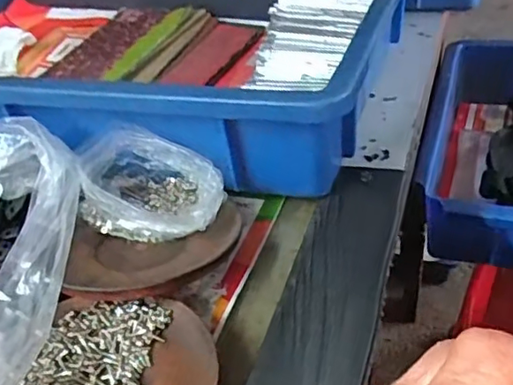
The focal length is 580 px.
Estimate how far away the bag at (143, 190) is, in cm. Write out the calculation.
Endpoints: (80, 194), (226, 195)
Physical size ≈ 8.6 cm
Apparent size = √((226 - 80)² + (195 - 194)²) = 146 px
Depth = focal length · physical size / apparent size = 580 · 8.6 / 146 = 34.2 cm
